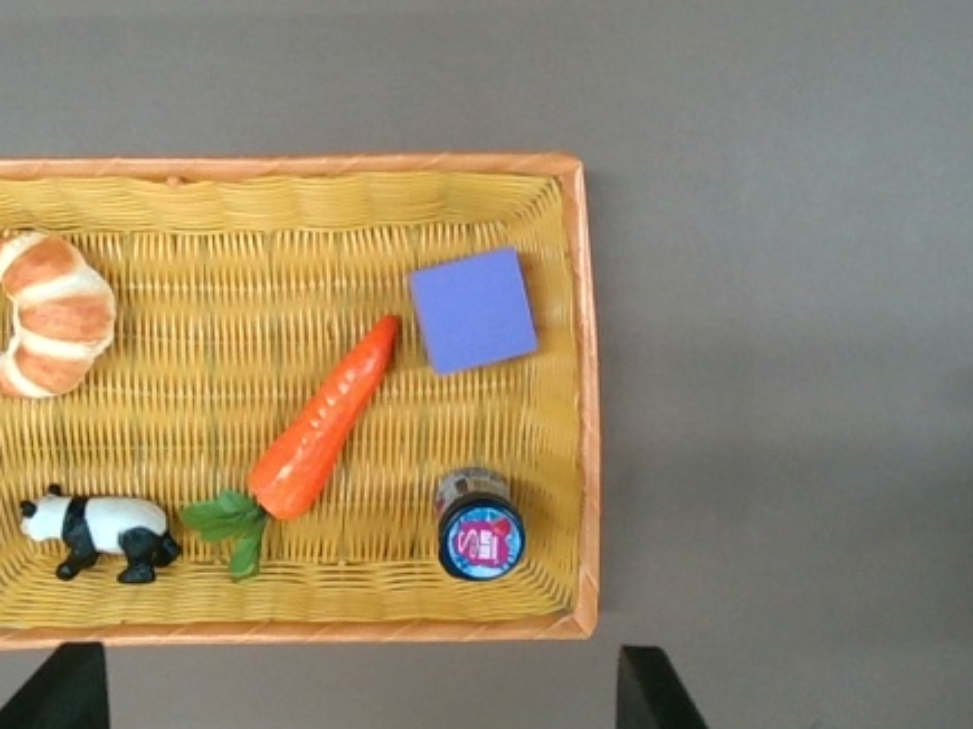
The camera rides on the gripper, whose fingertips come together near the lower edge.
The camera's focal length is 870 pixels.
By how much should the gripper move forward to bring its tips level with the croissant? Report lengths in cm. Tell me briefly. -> 33.9 centimetres more.
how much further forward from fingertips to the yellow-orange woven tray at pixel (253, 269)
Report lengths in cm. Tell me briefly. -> 39.2 centimetres in the pointing direction.
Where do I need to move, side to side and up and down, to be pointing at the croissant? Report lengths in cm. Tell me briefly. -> About 19.3 centimetres left and 7.1 centimetres up.
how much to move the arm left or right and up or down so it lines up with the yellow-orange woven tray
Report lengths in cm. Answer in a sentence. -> The move is 9.3 centimetres left and 9.1 centimetres up.
